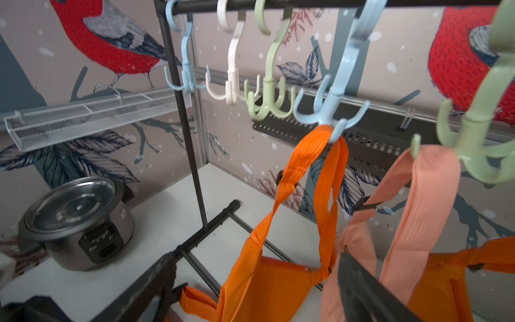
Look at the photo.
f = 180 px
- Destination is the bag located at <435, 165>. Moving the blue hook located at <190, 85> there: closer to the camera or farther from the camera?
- closer
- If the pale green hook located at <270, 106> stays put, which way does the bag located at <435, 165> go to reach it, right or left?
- left
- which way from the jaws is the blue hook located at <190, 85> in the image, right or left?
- left
